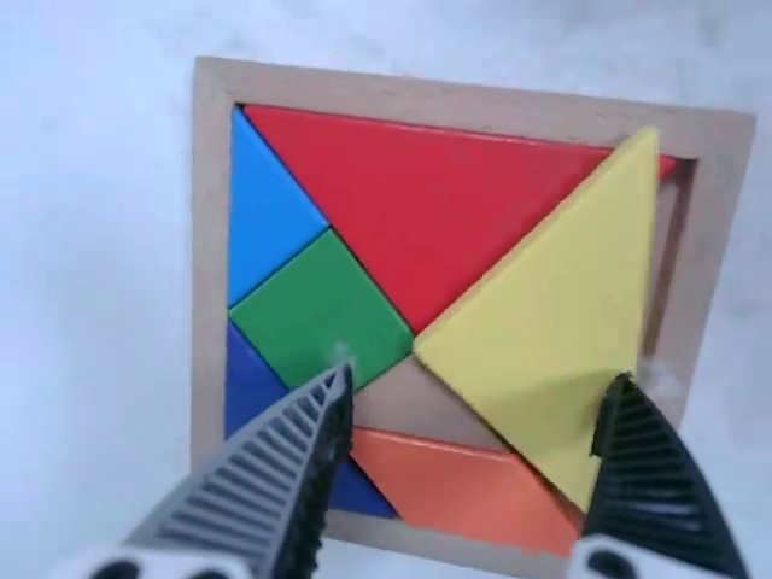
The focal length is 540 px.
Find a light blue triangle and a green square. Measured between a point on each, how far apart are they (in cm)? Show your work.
Light blue triangle: at (267, 218), depth ≈ 13.0 cm
Green square: at (321, 314), depth ≈ 13.3 cm
Offset in the image plane ≈ 2.6 cm
Depth offset = 13.3 − 13.0 = 0.3 cm
Straight-line distance = √(offset in the image plane² + depth offset²) = √(2.6² + 0.3²) = 2.6 cm
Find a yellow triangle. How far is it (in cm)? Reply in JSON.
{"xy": [548, 337], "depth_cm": 12.4}
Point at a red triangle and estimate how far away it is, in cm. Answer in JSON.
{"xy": [421, 192], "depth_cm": 12.4}
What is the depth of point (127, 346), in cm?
15.4
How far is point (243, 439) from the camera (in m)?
0.098
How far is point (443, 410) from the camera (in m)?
0.137
